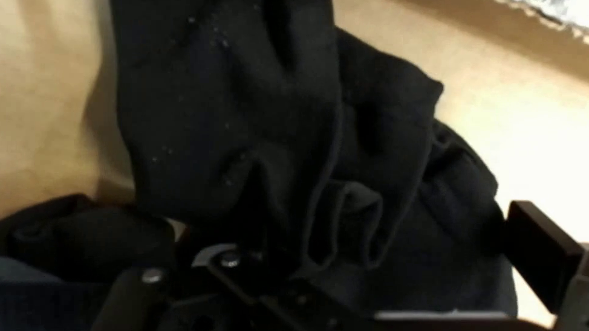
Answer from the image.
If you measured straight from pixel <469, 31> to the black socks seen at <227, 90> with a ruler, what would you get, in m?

0.096

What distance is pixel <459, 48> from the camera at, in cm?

17.2

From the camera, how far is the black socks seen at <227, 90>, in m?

0.153

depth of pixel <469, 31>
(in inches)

6.7

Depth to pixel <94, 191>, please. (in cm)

18.9

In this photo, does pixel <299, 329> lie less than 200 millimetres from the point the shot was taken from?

Yes.

